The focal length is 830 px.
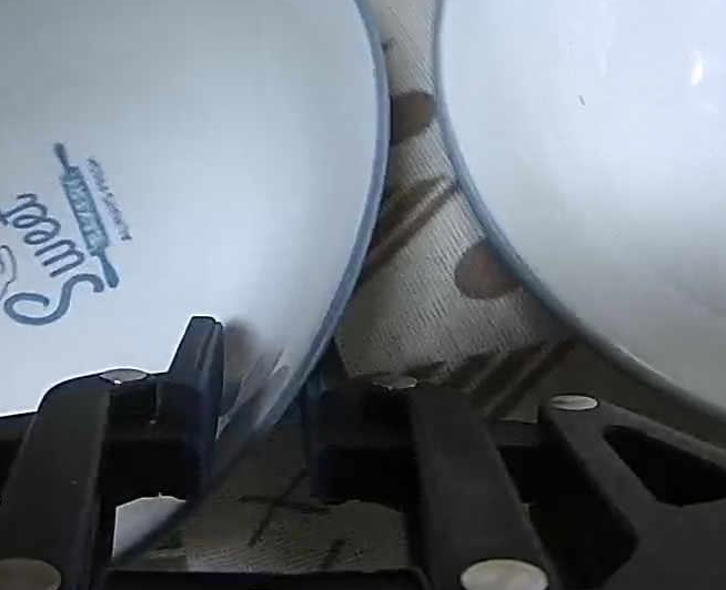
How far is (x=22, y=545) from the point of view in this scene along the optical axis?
0.063 m

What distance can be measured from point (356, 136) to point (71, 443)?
0.092 meters

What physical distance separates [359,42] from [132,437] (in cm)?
9.3

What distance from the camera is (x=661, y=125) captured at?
0.174 meters

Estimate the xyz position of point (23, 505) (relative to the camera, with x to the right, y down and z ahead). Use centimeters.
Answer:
(-3.0, 2.0, 6.9)

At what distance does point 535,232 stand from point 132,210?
0.092 meters

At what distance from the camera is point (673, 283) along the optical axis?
0.163m

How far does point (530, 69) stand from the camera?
0.550 feet

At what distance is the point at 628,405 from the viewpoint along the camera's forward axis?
15.8 centimetres

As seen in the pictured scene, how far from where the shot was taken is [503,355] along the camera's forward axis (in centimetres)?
16.8

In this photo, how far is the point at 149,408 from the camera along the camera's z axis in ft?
0.346

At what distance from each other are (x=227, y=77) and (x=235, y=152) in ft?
0.059

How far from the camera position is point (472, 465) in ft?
0.272

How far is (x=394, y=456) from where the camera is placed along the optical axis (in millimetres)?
99

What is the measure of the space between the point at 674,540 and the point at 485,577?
1.7 cm

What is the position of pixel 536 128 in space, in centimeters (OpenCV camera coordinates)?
(3.5, -3.3, 16.2)

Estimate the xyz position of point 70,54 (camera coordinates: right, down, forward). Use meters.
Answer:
(-0.074, -0.060, 0.194)

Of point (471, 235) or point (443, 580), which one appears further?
point (471, 235)

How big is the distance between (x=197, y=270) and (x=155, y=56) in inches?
2.16

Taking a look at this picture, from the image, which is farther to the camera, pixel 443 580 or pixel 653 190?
pixel 653 190
